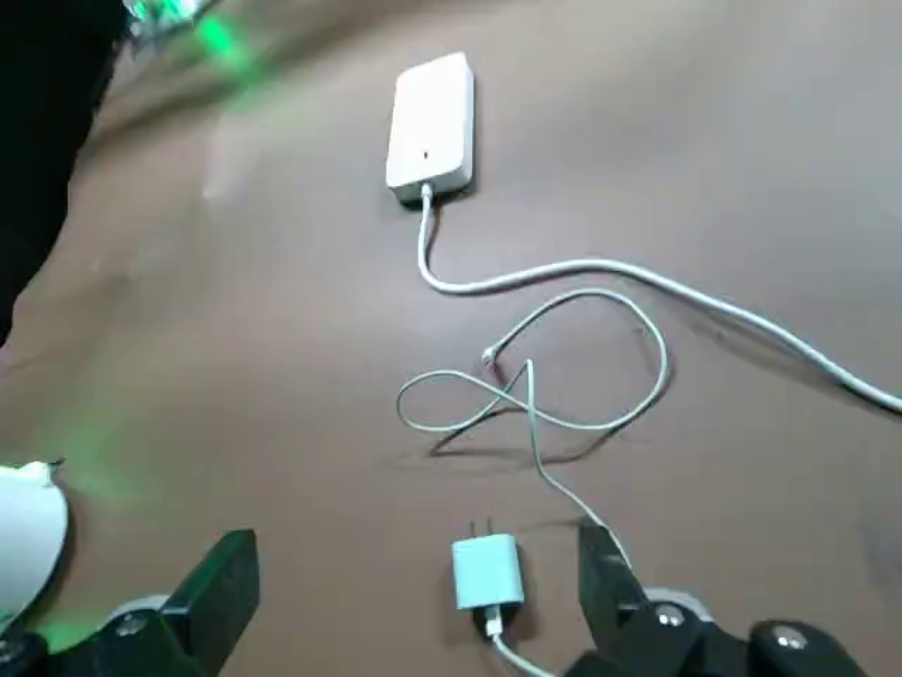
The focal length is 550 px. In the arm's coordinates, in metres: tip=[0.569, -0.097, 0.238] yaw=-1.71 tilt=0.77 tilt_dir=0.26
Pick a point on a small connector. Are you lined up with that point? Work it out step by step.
Small connector: at (489, 356)
Where the gripper would land, going straight down: (577, 619)
Error right in the picture ≈ -0.045 m
Error up in the picture ≈ 0.199 m
Picture right, in the arm's axes = (cos(yaw), sin(yaw)) = (cos(-1.71), sin(-1.71)) = (-0.139, -0.990)
Picture up, in the arm's axes = (-sin(yaw), cos(yaw)) = (0.990, -0.139)
Move = error right · picture right + error up · picture up = -0.045 · (-0.139, -0.990) + 0.199 · (0.990, -0.139) = (0.203, 0.017) m
Target = tip + move = (0.569, -0.097) + (0.203, 0.017) = (0.772, -0.080) m
Distance to move = √(0.203² + 0.017²) = 0.204 m
Lined up (within 0.02 m)? 0.204 ≥ 0.02, so no
